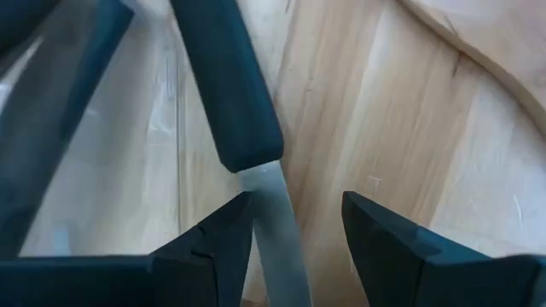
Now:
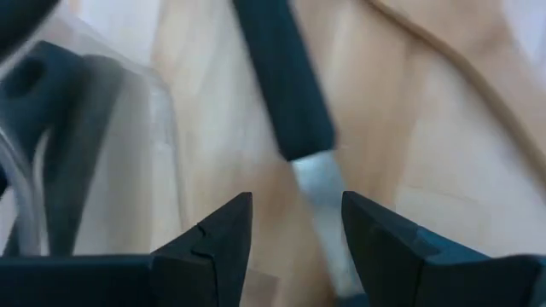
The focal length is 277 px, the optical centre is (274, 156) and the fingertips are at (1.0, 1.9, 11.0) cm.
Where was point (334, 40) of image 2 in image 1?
[368, 55]
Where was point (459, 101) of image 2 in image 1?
[509, 131]
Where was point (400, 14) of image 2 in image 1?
[448, 30]
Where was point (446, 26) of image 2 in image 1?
[505, 50]
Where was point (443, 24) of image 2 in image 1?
[502, 47]
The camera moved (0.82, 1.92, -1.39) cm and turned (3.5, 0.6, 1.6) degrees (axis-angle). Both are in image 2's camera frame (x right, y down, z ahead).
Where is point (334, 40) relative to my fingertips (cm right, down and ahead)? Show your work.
In image 1: (368, 55)
Lens distortion: small
With the camera's turn undone = (368, 55) rotated by (-3.5, -0.6, -1.6) degrees = (360, 72)
Parallax in y = 72 − 40 = 32 px
Pixels from centre = 72 − 156 = -84 px
Depth = (focal length × move down − pixels from centre × move ahead) / parallax = (277 × 1.92 − (-84) × (-1.39)) / 32 = (531.84 − 116.76) / 32 = 415.08 / 32 = 13.0 cm
Right of the camera = (x − centre x) × depth / focal length = (334 − 274) × 13.0 / 277 = 2.8 cm
Down from the camera = (y − centre y) × depth / focal length = (40 − 156) × 13.0 / 277 = -5.4 cm
From the fingertips = (right, down, depth) − fingertips = (2.8, -5.4, 13.0) − (1.0, 1.9, 11.0) = (1.8, -7.3, 2.0) cm
Between the fingers? no
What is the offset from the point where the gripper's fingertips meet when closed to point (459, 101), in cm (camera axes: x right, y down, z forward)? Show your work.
In image 1: (509, 131)
Lens distortion: small
With the camera's turn undone = (509, 131) rotated by (-3.5, -0.6, -1.6) degrees = (503, 142)
Parallax in x = 503 − 459 = 44 px
Pixels from centre = 503 − 274 = 229 px
Depth = (focal length × move right − pixels from centre × move ahead) / parallax = (277 × 0.82 − 229 × (-1.39)) / 44 = (227.14 − (-318.31)) / 44 = 545.45 / 44 = 12.4 cm
Right of the camera = (x − centre x) × depth / focal length = (459 − 274) × 12.4 / 277 = 8.3 cm
Down from the camera = (y − centre y) × depth / focal length = (101 − 156) × 12.4 / 277 = -2.5 cm
From the fingertips = (right, down, depth) − fingertips = (8.3, -2.5, 12.4) − (1.0, 1.9, 11.0) = (7.3, -4.4, 1.4) cm
Between the fingers? no
